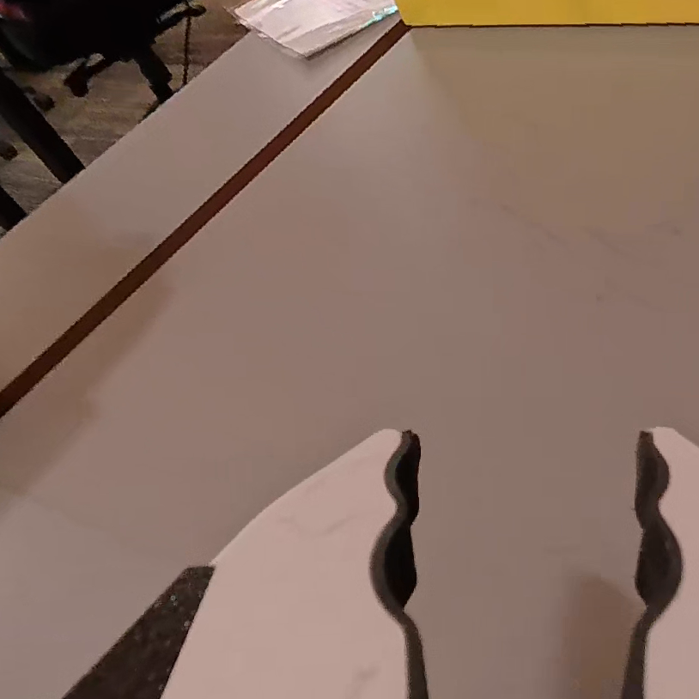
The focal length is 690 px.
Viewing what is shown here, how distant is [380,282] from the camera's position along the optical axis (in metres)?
0.332

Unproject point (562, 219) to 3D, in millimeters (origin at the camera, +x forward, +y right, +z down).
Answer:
(305, 95, -55)

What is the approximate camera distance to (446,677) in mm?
180

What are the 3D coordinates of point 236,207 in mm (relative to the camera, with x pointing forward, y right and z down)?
(445, -54, -72)

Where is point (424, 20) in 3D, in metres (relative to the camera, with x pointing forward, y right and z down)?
(0.509, 0.059, -0.207)

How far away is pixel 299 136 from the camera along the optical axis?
0.478 metres

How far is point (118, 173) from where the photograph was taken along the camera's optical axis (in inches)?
21.91

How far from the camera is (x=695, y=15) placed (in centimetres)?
36.5

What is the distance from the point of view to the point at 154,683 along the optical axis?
0.077 meters

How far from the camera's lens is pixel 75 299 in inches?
17.65

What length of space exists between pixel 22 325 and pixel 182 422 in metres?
0.171

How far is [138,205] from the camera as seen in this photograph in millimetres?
504

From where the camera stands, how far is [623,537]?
18.3cm
